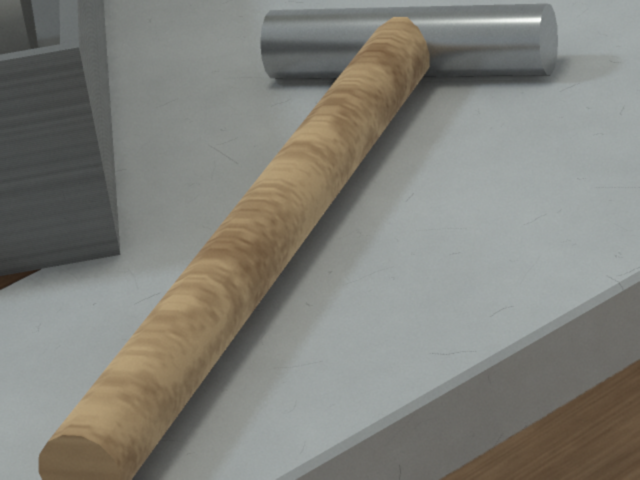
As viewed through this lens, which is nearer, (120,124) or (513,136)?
(513,136)

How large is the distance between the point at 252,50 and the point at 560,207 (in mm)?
216

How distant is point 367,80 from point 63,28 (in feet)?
0.387

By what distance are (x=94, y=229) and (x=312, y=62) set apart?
0.149 m

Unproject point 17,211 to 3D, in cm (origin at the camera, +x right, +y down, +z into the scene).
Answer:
(-10.0, -0.9, 80.9)

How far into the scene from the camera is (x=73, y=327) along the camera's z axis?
2.542 ft

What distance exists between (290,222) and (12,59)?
0.343 feet

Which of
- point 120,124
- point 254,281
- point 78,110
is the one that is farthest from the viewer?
point 120,124

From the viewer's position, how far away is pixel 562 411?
91.02 inches

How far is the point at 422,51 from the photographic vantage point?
0.904 meters

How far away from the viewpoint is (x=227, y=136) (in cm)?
90.1

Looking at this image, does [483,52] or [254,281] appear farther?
[483,52]

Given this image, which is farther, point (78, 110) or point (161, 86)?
point (161, 86)

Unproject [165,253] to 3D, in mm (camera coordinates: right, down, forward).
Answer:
(-52, 5, 815)

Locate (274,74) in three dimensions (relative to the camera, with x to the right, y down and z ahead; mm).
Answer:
(-18, -64, 938)

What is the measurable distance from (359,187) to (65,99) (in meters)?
0.111

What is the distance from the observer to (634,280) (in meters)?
0.750

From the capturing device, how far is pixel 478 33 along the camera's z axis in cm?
90.2

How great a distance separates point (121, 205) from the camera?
0.857 meters

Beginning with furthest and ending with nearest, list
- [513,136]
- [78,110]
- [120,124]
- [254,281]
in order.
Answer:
[120,124] > [513,136] > [78,110] > [254,281]

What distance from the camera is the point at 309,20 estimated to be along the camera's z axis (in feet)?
3.043

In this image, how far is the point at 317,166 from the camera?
808 millimetres

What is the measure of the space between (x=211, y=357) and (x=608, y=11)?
1.020ft
